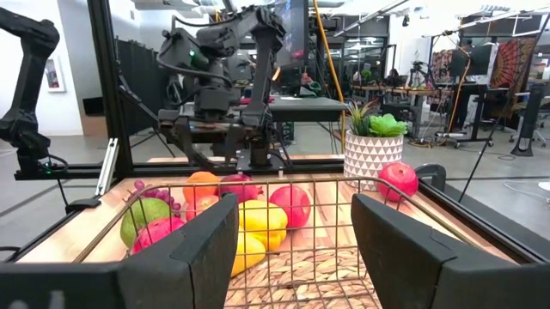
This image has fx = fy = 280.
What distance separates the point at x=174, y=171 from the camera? Maybe 0.739 meters.
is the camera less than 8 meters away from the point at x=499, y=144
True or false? true
